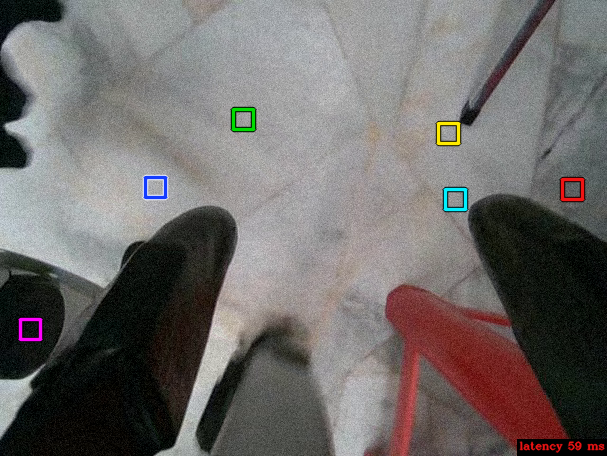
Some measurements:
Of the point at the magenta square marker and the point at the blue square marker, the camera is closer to the point at the magenta square marker.
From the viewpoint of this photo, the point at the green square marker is 65.9 cm away.
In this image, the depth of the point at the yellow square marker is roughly 67.0 cm.
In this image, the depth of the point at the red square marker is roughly 68.0 cm.
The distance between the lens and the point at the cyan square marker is 67.1 cm.
